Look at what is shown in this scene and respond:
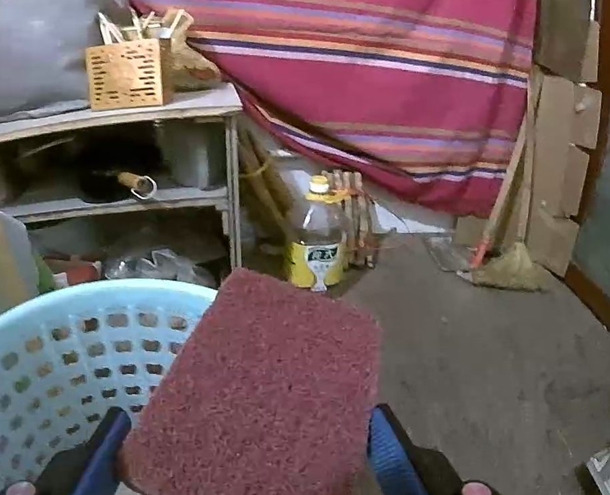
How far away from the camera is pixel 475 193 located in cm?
136.9

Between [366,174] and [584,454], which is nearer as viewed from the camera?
[584,454]

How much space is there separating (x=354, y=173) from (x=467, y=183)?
42.9 cm

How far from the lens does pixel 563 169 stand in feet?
4.130

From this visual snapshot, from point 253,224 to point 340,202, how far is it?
0.279 metres

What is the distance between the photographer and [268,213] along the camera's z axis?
1.130 m

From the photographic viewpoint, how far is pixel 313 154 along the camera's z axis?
1.195m

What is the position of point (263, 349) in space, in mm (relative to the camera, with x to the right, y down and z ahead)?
(-12, 29, 116)

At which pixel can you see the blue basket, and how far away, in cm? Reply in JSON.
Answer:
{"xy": [3, 370], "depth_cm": 22.2}

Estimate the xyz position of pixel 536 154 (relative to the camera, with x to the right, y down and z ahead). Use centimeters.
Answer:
(84.6, -35.6, 131.4)

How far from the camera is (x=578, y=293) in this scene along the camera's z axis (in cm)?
124.7

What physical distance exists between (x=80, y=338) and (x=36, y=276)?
0.366 m

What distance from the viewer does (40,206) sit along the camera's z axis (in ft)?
2.554

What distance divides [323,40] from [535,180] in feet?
2.943

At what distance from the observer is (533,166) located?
1329 mm

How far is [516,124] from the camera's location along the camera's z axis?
127.2cm

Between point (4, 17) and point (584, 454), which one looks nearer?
point (4, 17)

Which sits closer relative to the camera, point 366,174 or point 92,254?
point 92,254
